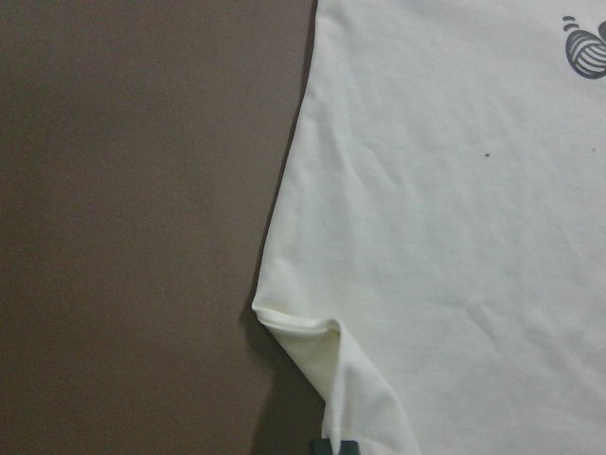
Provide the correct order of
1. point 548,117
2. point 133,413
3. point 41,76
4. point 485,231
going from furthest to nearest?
point 548,117 > point 485,231 > point 41,76 > point 133,413

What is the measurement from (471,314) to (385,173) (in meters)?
0.07

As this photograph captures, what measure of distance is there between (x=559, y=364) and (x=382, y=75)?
16.2cm

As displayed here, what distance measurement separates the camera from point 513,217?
21.8 cm

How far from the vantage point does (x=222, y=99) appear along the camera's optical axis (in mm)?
200

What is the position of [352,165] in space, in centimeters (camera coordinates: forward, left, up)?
(20.6, -2.3, 3.0)

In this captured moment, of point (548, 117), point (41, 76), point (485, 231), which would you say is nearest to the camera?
point (41, 76)

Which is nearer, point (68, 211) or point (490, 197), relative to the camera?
point (68, 211)

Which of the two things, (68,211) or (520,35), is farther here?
(520,35)

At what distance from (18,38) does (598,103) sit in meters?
0.29

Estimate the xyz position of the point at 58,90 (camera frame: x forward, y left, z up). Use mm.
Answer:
(185, 103, 59)

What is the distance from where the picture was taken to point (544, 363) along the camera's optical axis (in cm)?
20.3

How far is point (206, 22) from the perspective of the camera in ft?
0.68

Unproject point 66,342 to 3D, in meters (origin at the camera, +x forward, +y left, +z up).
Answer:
(0.165, 0.089, -0.042)

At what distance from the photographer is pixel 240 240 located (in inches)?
7.37

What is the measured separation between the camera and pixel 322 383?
0.567ft

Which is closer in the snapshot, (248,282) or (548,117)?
(248,282)

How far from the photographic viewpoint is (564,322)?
8.29 inches

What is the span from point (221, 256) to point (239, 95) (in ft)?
0.25

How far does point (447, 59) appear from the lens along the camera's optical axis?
0.23 metres

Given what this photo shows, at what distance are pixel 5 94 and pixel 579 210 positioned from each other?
27.3 centimetres

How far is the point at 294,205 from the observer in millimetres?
195

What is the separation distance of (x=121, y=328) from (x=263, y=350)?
0.06 metres
